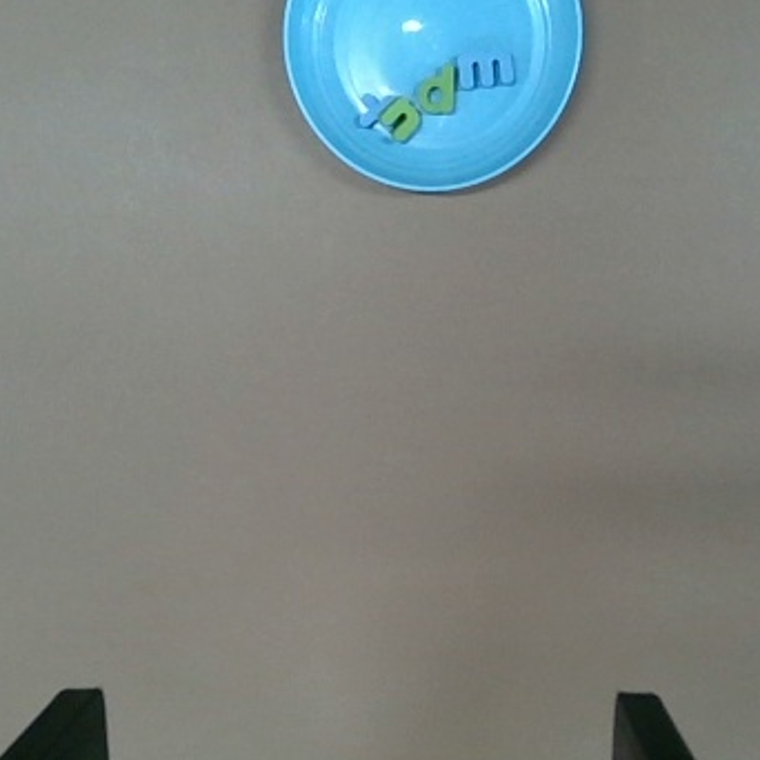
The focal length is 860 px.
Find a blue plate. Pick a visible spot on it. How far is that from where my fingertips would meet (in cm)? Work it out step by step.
Where the fingertips would meet: pixel (359, 741), depth ≈ 16.4 cm
Blue plate: pixel (434, 18), depth ≈ 58.9 cm
Forward = object depth − fingertip depth = 58.9 − 16.4 = 42.5 cm
Right of the fingertips ≈ 2.5 cm
Down from the fingertips ≈ -33.5 cm
Total distance = √(forward² + right² + down²) = √(42.5² + 2.5² + (-33.5)²) = 54.2 cm
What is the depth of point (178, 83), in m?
0.606
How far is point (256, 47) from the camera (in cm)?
60.0
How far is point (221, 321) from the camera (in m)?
0.640
